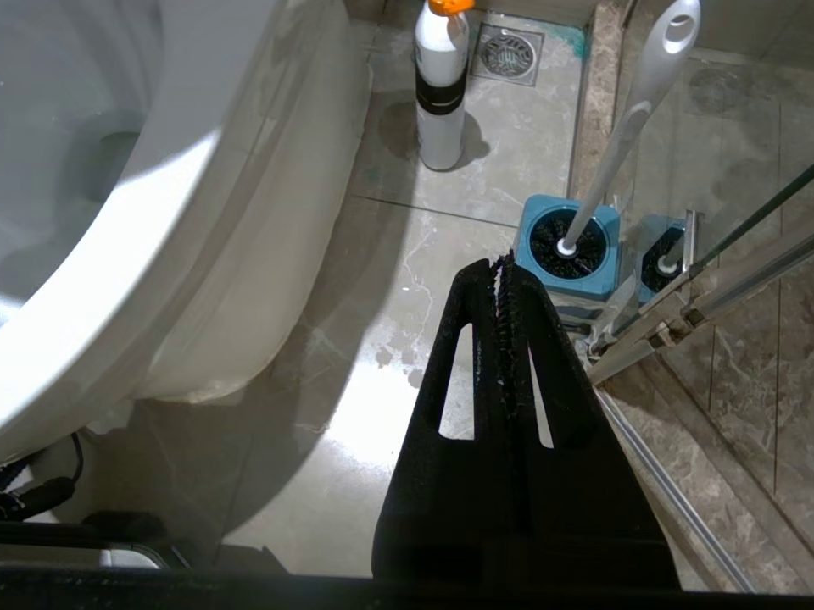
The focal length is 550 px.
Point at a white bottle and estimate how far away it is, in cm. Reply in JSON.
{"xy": [440, 24], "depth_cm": 56.8}
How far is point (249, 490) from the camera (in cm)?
66.6
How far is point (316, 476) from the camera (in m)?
0.672
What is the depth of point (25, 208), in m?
0.487
